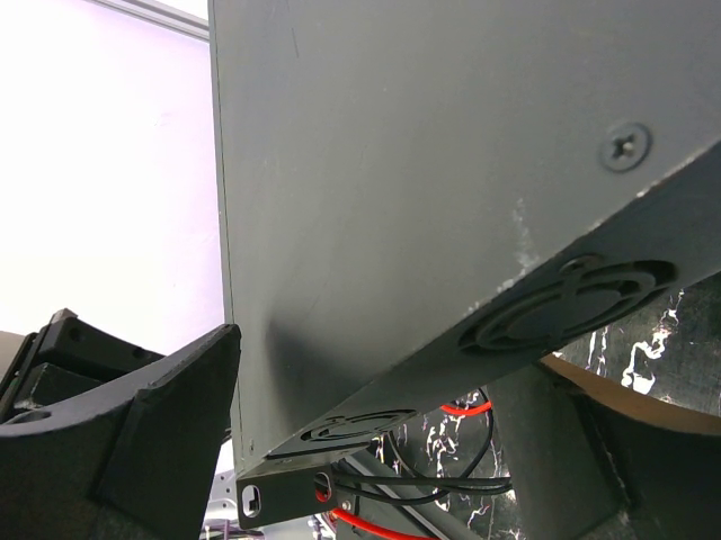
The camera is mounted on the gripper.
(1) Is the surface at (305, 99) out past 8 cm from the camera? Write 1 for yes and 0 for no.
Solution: 1
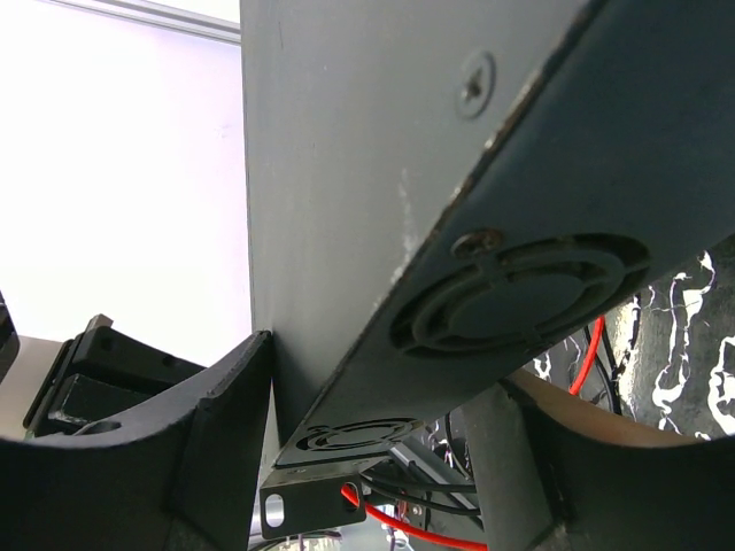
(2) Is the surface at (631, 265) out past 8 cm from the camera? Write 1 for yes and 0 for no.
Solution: 0
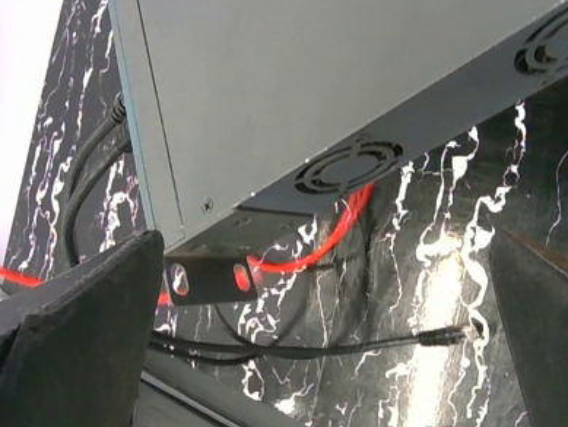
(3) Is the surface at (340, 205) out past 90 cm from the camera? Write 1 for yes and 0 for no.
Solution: 0
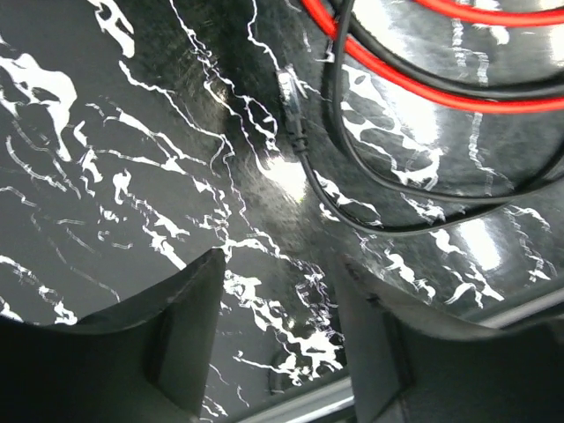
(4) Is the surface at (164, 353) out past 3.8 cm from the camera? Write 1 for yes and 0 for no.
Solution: 1
